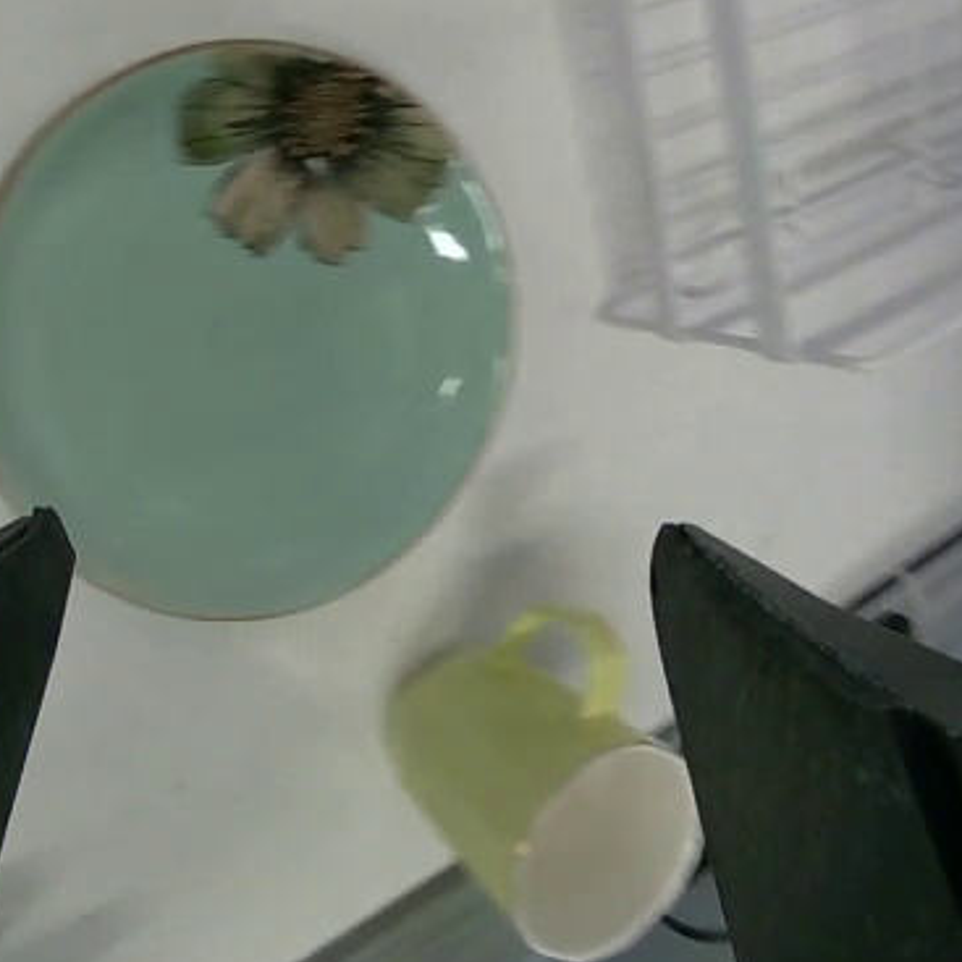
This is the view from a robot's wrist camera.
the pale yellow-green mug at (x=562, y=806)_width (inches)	3
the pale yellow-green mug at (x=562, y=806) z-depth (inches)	13
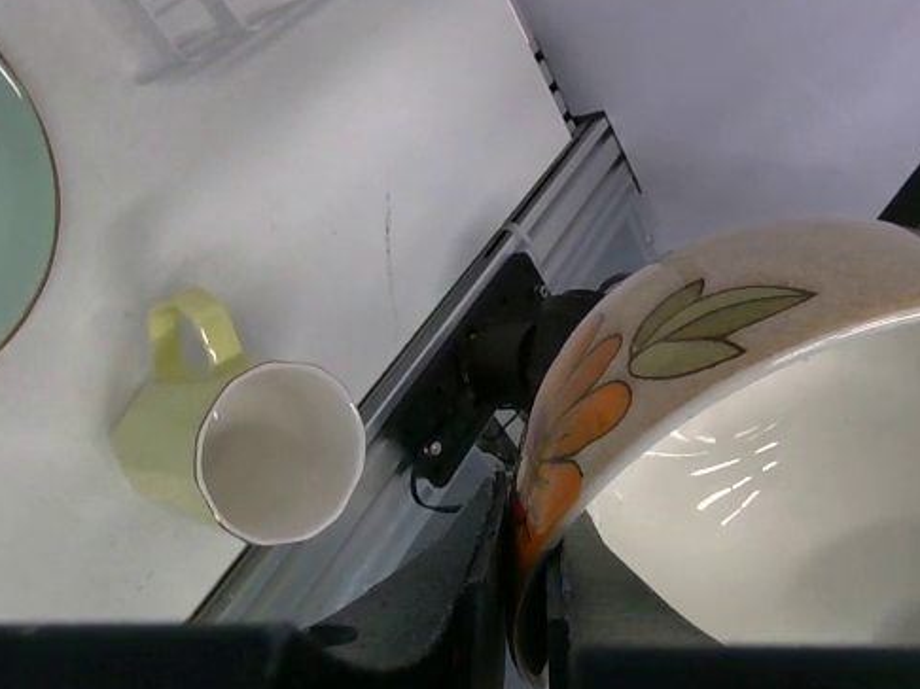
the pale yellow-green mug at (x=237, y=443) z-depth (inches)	16
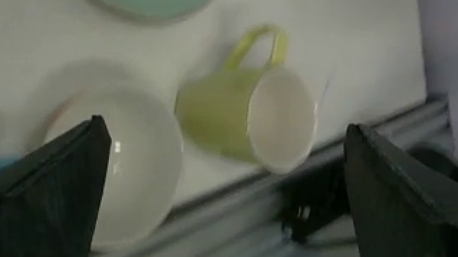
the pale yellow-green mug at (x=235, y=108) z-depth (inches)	17
